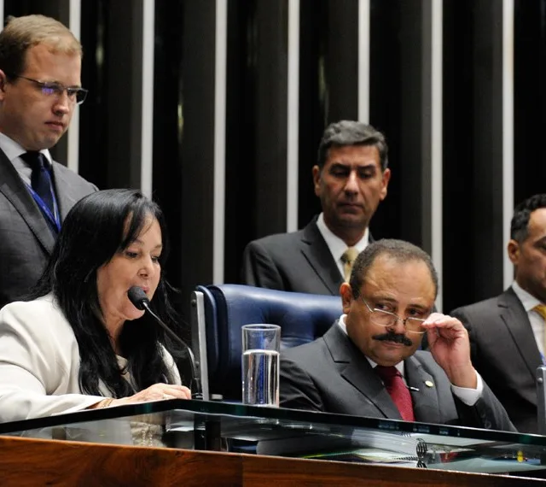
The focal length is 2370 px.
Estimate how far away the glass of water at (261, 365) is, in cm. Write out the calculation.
Edge pixels: (261, 324), (261, 405)
True size parallel to the image plane ≈ 14.1 cm
Size in pixels = 405 − 324 = 81 px
Depth = focal length × true size / size in pixels = 2370 × 14.1 / 81 = 412.6 cm
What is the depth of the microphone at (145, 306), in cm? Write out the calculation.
Edge pixels: (129, 288), (202, 396)
True size parallel to the image plane ≈ 25.3 cm
Size in pixels = √((202 − 129)² + (396 − 288)²) = 130 px
Depth = focal length × true size / size in pixels = 2370 × 25.3 / 130 = 461.2 cm
